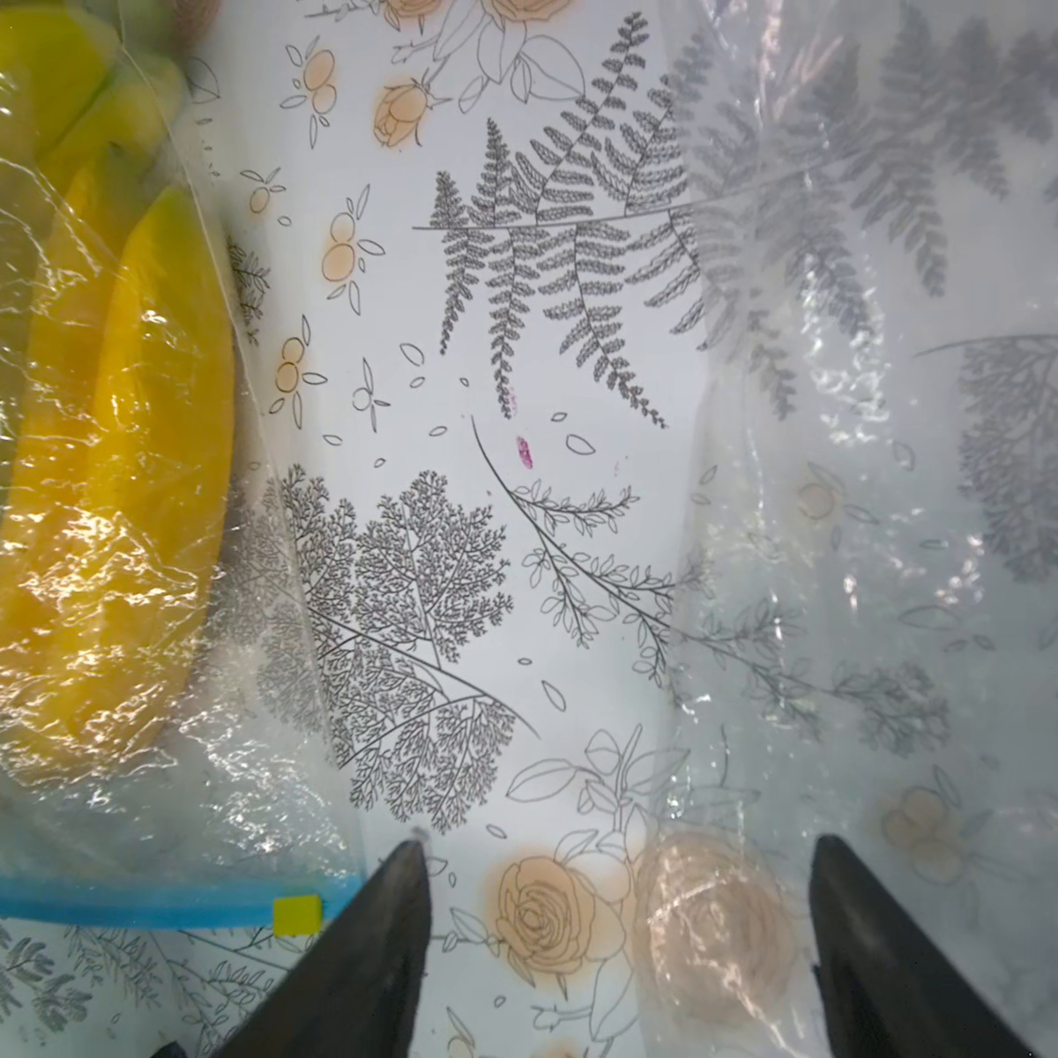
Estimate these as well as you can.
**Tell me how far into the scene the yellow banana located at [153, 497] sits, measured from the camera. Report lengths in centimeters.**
Around 17cm.

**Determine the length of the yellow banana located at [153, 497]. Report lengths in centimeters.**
Best guess, 16cm.

